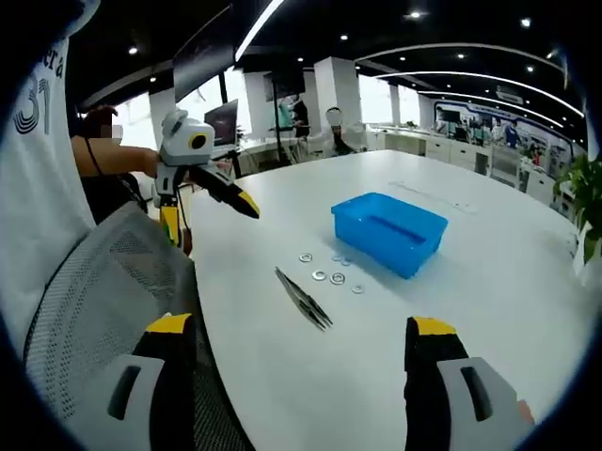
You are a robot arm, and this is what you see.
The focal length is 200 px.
farther of point [310, 144] and point [403, 236]: point [310, 144]
point [205, 331] distance from lens (centimetres): 20.9
distant one of point [346, 381], point [428, 90]: point [428, 90]
